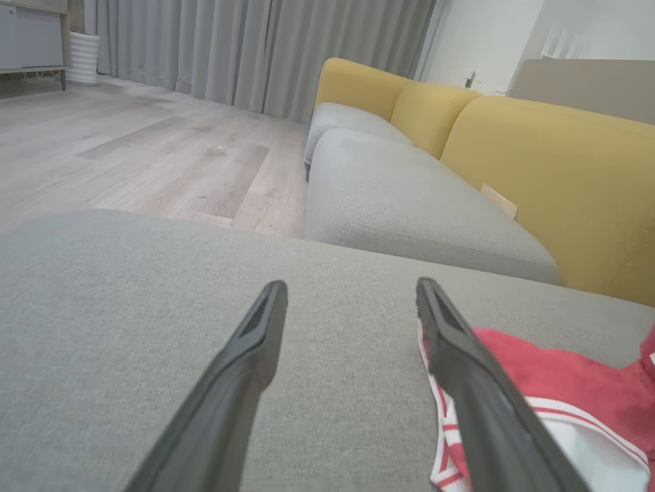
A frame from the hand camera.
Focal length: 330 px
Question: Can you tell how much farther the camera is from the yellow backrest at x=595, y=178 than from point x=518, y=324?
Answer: 38.8 centimeters

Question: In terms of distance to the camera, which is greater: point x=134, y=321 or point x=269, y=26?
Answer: point x=269, y=26

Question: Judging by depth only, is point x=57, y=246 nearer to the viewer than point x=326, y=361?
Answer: no

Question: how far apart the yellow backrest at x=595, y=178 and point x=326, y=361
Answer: 84.2 centimeters

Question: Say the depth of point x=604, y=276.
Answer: 68.5 centimeters

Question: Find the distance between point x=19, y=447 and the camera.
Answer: 17.0 centimeters

